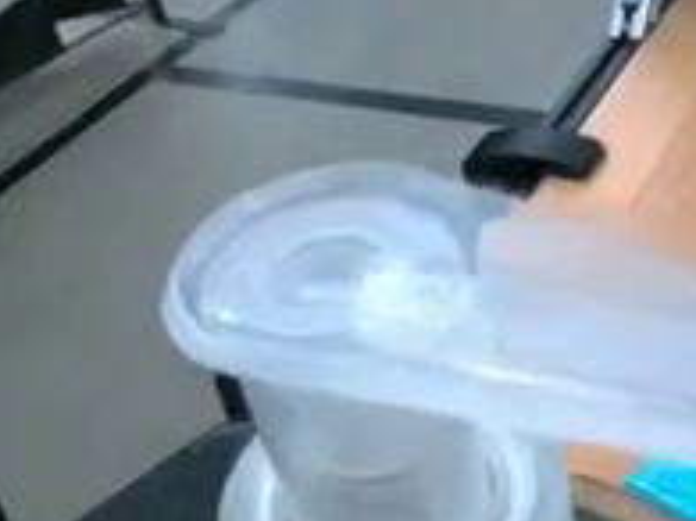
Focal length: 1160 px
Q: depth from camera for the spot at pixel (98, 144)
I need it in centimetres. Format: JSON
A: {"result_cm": 250.5}
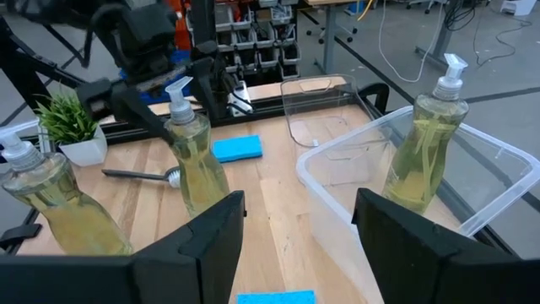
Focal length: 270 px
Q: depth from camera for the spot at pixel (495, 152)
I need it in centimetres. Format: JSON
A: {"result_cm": 36.8}
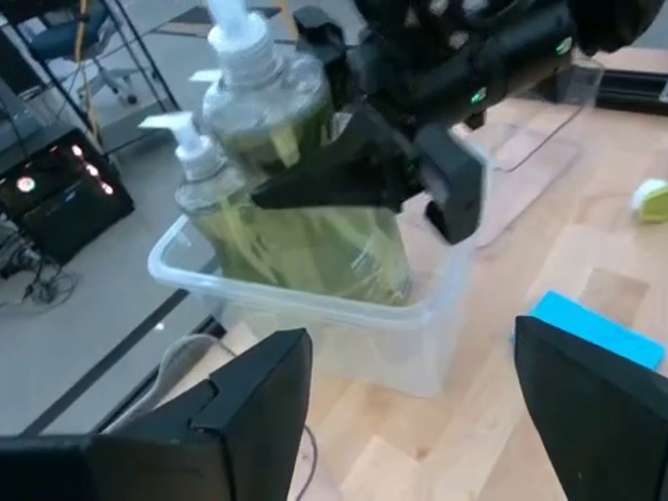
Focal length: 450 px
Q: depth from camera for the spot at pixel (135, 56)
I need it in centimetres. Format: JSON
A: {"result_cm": 351.9}
